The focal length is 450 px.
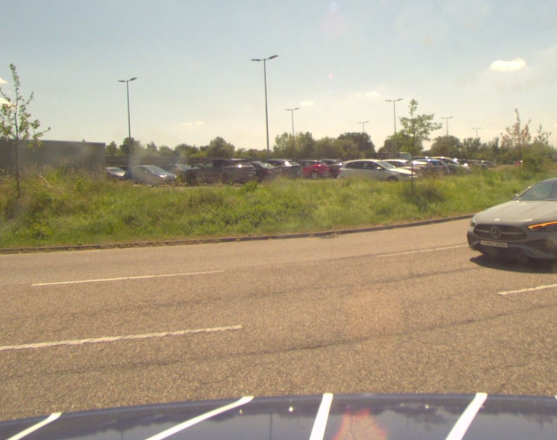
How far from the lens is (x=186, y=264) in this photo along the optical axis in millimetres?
10038

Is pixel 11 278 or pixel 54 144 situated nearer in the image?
pixel 11 278

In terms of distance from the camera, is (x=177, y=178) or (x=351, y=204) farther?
(x=177, y=178)

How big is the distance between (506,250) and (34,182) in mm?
15370

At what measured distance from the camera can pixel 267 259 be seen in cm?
1007

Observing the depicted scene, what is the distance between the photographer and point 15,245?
41.3 ft

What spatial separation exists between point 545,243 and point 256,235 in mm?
7715

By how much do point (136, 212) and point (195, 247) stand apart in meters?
2.93

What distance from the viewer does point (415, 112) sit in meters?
17.2

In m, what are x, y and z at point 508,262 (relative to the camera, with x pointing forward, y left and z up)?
(8.21, -4.35, -0.81)

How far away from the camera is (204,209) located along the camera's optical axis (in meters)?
14.5

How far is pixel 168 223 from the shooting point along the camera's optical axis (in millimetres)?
13722

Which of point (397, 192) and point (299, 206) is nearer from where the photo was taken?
point (299, 206)

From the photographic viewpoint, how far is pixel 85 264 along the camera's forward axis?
1062 centimetres

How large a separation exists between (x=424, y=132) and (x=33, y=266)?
1379 centimetres

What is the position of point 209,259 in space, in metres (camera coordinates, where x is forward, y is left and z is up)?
(10.51, 1.45, -0.84)

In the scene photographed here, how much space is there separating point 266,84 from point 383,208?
2475 centimetres

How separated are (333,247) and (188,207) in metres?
5.45

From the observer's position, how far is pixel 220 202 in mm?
14814

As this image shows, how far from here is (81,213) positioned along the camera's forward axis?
47.2 feet

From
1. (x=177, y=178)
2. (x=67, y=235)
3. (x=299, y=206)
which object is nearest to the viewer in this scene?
(x=67, y=235)

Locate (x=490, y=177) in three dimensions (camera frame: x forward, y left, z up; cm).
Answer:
(2525, -1252, 247)

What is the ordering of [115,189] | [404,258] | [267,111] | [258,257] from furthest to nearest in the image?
[267,111], [115,189], [258,257], [404,258]
